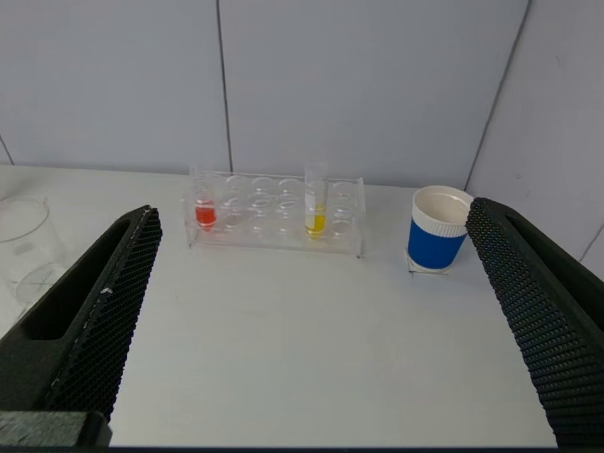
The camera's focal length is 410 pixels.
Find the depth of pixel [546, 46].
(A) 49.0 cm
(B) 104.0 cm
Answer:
A
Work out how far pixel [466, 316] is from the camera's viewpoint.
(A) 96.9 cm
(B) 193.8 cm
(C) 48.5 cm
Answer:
C
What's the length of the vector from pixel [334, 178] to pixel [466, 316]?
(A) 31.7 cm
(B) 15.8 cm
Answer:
A
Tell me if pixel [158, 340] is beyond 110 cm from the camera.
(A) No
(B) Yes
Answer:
A
